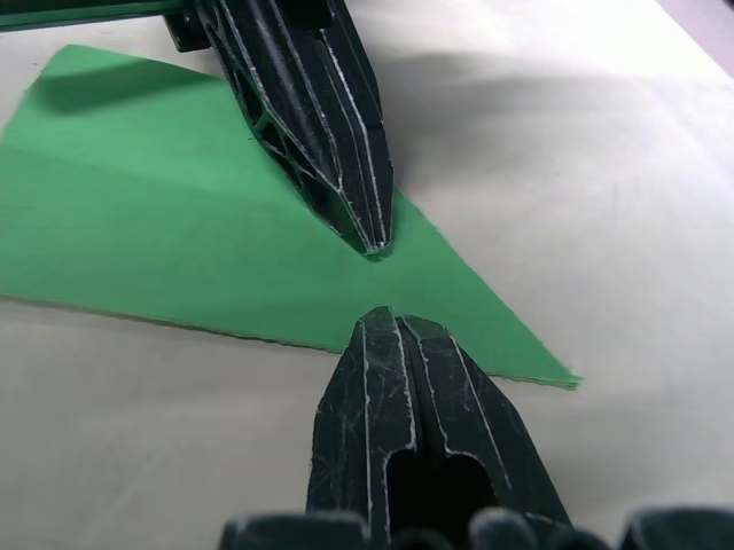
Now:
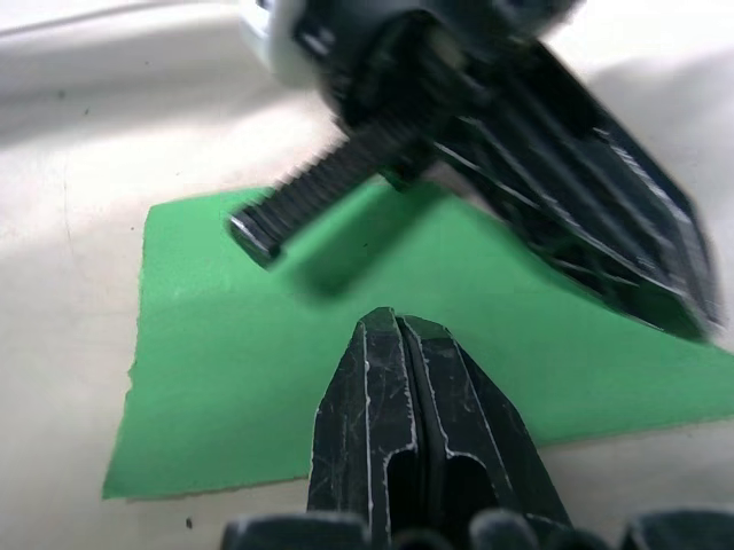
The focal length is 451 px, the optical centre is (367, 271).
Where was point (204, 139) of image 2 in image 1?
hidden
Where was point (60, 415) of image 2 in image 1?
out of view
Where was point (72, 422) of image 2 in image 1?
out of view
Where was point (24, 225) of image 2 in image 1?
out of view
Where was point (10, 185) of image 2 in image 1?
out of view
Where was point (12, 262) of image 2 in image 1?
out of view
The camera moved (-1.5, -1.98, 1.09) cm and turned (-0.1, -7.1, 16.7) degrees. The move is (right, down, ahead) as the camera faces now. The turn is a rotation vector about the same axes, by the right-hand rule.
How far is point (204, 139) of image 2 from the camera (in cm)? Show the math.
In image 1: hidden, so can't triangulate
Estimated depth ≈ 16.4 cm
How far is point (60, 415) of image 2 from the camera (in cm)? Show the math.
In image 1: out of view, so can't triangulate
Estimated depth ≈ 10.9 cm
